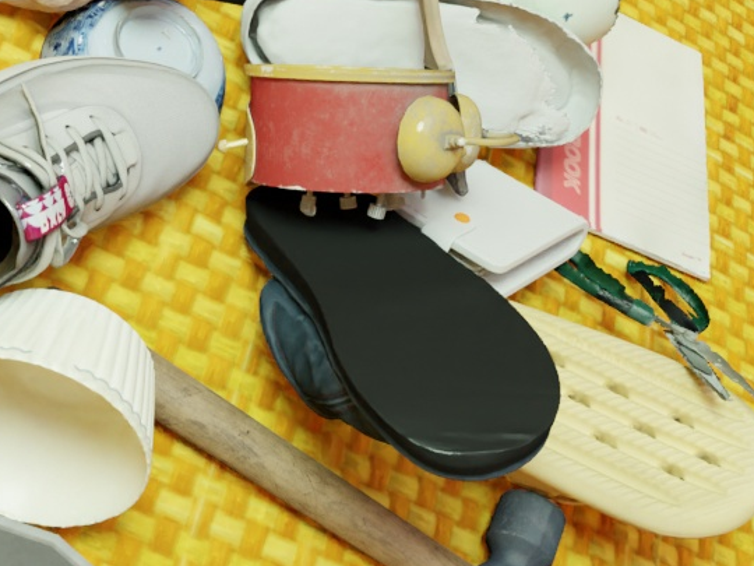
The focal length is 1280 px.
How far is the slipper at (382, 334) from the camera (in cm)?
67.1
